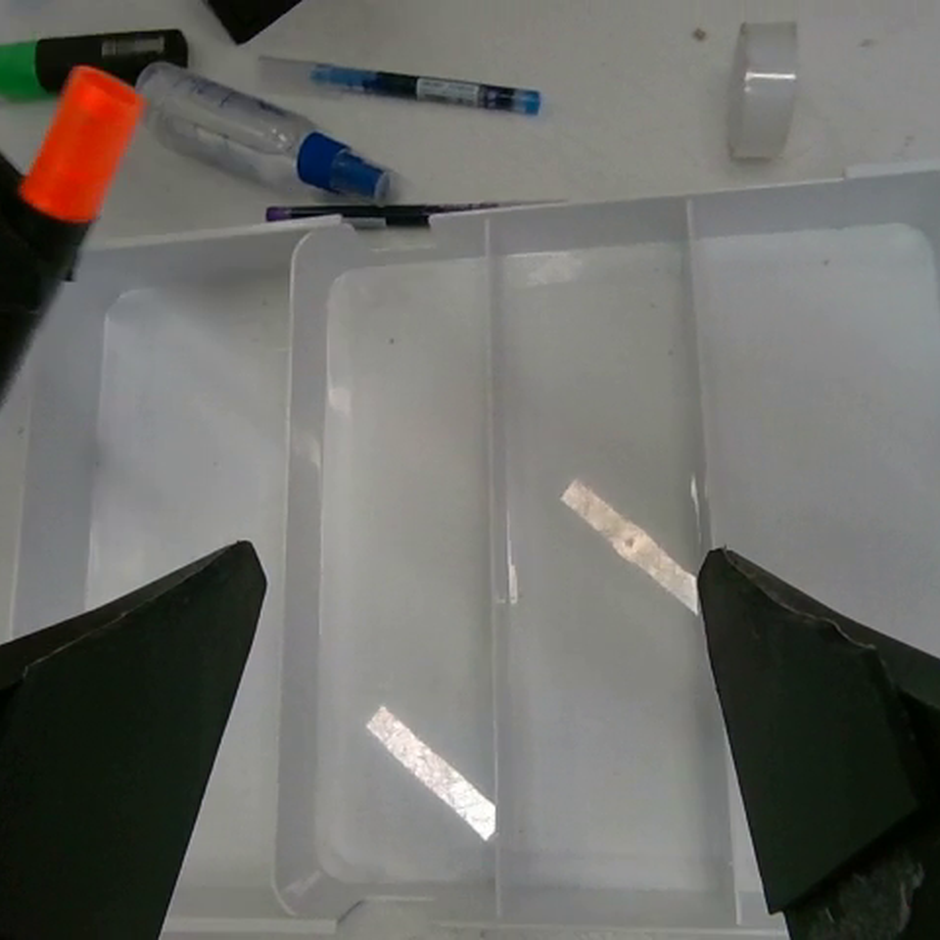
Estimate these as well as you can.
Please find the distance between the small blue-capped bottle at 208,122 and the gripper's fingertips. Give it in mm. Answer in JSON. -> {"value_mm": 302}
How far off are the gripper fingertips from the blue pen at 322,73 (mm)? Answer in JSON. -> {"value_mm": 316}
